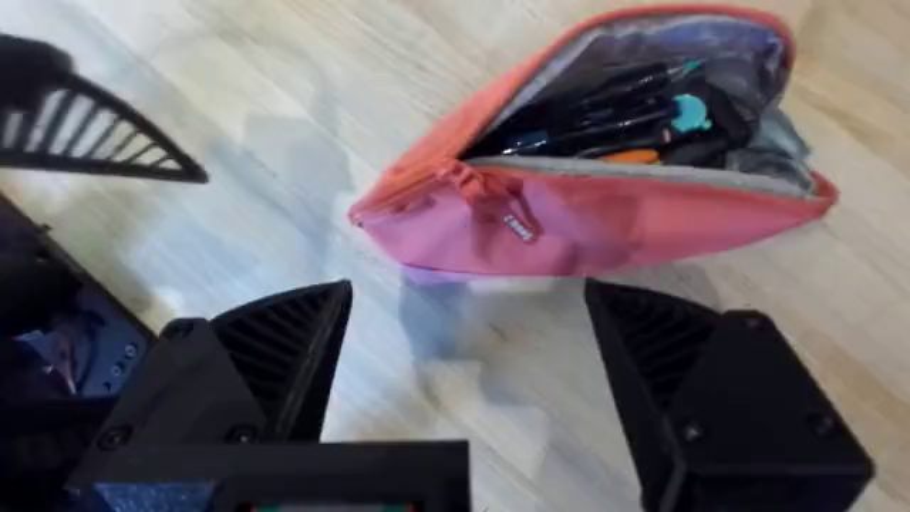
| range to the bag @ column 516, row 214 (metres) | 0.248 |
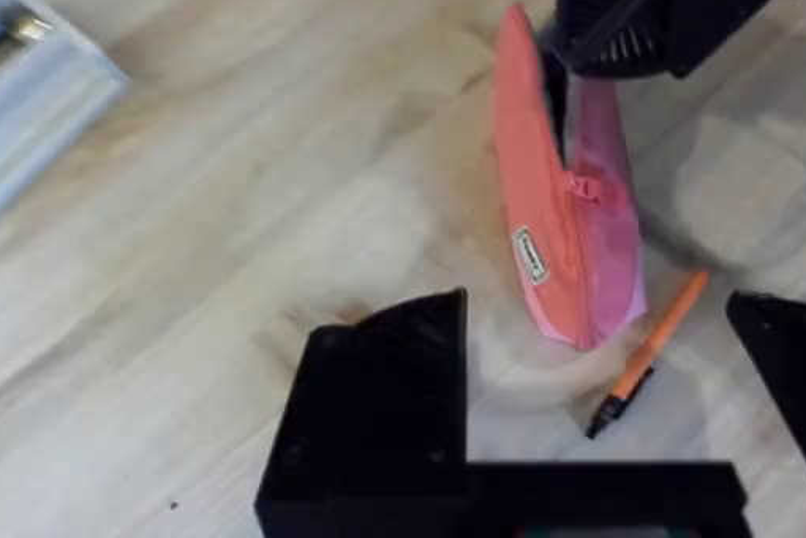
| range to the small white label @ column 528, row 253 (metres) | 0.372 |
